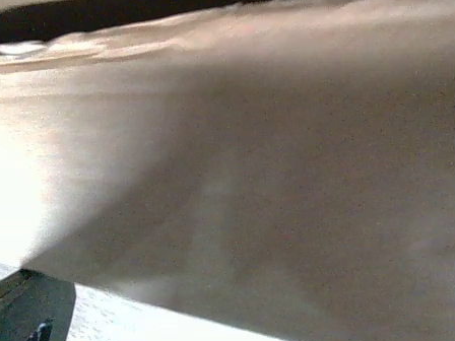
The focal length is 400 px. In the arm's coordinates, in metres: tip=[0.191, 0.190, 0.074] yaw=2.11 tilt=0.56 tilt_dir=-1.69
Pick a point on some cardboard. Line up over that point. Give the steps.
Cardboard: at (237, 166)
Spot straight below the gripper: (299, 214)
Gap right in the picture ≈ -0.026 m
Gap up in the picture ≈ 0.015 m
Picture right, in the arm's axes = (cos(yaw), sin(yaw)) = (cos(2.11), sin(2.11)) = (-0.513, 0.858)
Picture up, in the arm's axes = (-sin(yaw), cos(yaw)) = (-0.858, -0.513)
Move = gap right * picture right + gap up * picture up = -0.026 * (-0.513, 0.858) + 0.015 * (-0.858, -0.513) = (0.000, -0.030) m
New position = tip + move = (0.191, 0.190) + (0.000, -0.030) = (0.191, 0.160) m
Length of the move = sqrt(0.000^2 + (-0.030)^2) = 0.030 m
Lined up to begin with (within 0.02 m)? 0.030 >= 0.02, so no
